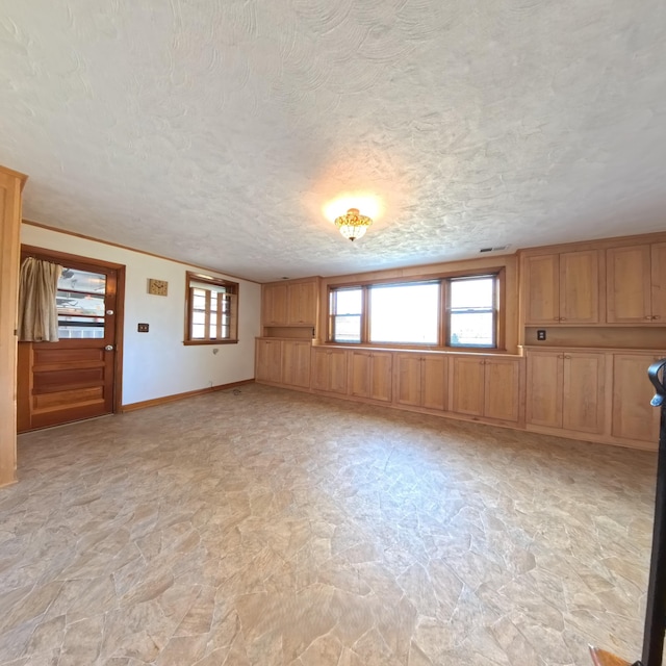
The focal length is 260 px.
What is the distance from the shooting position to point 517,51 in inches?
42.4

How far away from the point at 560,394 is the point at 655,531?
310 cm

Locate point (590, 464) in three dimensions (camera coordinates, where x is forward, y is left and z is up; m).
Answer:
(2.51, -2.51, -1.28)

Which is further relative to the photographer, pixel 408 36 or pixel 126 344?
pixel 126 344

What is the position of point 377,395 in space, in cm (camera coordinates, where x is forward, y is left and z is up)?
(450, -77, -110)

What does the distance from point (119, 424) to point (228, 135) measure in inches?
145

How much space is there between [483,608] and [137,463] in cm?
276

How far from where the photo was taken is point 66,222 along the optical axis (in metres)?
2.96

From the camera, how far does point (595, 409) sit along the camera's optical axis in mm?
3043

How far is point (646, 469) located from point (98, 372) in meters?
6.39

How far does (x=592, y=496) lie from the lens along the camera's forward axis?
2018mm

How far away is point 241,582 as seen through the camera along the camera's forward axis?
1.28 m

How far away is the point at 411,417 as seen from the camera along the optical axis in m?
3.88

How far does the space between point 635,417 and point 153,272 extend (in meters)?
6.66

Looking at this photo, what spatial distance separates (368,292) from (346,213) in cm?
279

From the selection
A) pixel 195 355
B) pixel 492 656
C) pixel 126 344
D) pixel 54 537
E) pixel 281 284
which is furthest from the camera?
pixel 281 284

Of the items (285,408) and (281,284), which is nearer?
(285,408)

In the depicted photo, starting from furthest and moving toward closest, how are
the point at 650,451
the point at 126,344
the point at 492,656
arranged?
the point at 126,344 > the point at 650,451 > the point at 492,656

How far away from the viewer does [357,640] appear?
3.44ft

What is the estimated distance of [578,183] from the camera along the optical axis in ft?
6.64

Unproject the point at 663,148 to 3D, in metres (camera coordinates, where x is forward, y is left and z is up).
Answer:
(1.62, -2.07, 1.16)

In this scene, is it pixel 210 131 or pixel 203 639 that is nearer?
pixel 203 639

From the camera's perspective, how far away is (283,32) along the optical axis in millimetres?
1028
